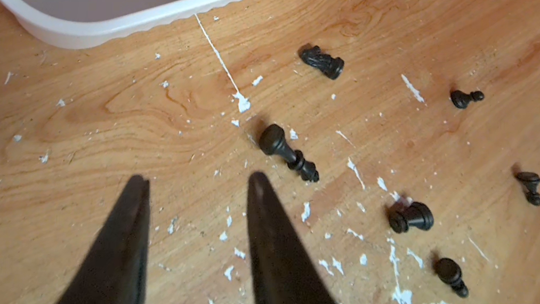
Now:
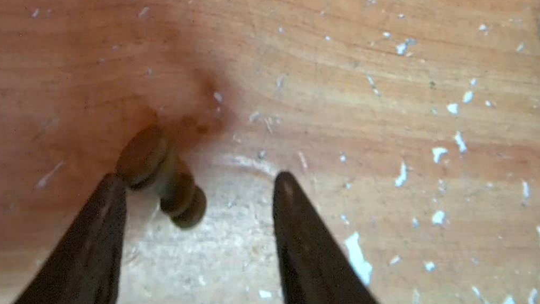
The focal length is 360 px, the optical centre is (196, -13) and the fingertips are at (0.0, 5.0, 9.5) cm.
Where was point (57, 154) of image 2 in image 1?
out of view
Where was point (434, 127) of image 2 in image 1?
[218, 259]
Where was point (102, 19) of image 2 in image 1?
out of view
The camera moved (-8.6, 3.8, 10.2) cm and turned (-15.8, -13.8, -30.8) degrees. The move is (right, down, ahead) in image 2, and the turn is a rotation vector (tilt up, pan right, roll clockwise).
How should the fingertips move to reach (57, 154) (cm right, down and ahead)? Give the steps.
In image 1: out of view, so can't triangulate
Estimated depth ≈ 9.9 cm
Right of the camera ≈ -3.8 cm
Down from the camera ≈ 4.3 cm
Offset = (right, down, depth) − fingertips = (-3.8, 4.3, 9.9) − (0.0, 5.0, 9.5) = (-3.8, -0.7, 0.4) cm
Would closing now pinch that exact spot? maybe
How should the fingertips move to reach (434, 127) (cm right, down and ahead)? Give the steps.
In image 1: (218, 259)
Lens distortion: small
With the camera's turn undone = (218, 259) rotated by (15.8, 13.8, 30.8) degrees = (194, 129)
Parallax in x = 194 − 434 = -240 px
Pixels from centre = 194 − 196 = -2 px
Depth = (focal length × move right − pixels from centre × move ahead) / parallax = (360 × (-8.6) − (-2) × 10.2) / (-240) = (-3096 − (-20.4)) / (-240) = -3075.6 / (-240) = 12.8 cm
Right of the camera ≈ 8.5 cm
Down from the camera ≈ 4.7 cm
Offset = (right, down, depth) − fingertips = (8.5, 4.7, 12.8) − (0.0, 5.0, 9.5) = (8.5, -0.3, 3.3) cm
Would closing now pinch that exact spot? no
